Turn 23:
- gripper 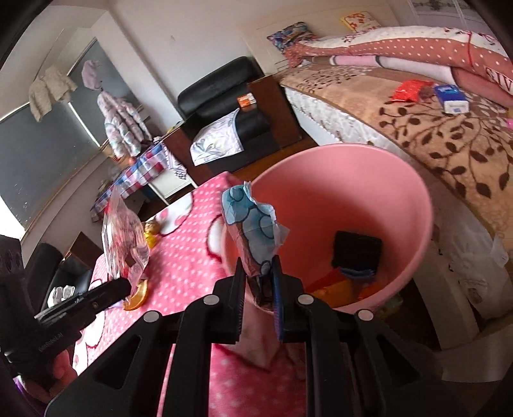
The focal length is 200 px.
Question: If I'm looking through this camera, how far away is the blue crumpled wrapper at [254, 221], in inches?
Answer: 4.5

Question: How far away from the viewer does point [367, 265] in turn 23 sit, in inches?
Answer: 11.4

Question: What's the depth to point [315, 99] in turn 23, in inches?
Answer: 26.1

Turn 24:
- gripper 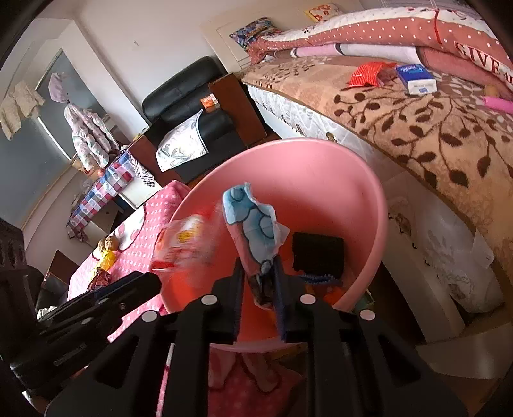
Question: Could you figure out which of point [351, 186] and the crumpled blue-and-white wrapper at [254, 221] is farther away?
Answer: point [351, 186]

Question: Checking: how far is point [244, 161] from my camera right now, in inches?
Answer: 9.7

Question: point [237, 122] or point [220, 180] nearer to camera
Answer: point [220, 180]

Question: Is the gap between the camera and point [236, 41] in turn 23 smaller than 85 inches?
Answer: yes

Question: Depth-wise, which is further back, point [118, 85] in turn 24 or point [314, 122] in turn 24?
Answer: point [118, 85] in turn 24

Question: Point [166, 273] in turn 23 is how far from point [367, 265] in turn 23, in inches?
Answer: 13.2

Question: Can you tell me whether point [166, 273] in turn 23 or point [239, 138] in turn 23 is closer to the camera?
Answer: point [166, 273] in turn 23

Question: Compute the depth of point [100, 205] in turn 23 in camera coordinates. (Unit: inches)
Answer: 61.6

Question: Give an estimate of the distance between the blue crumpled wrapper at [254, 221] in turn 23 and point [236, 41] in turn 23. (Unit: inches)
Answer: 79.9

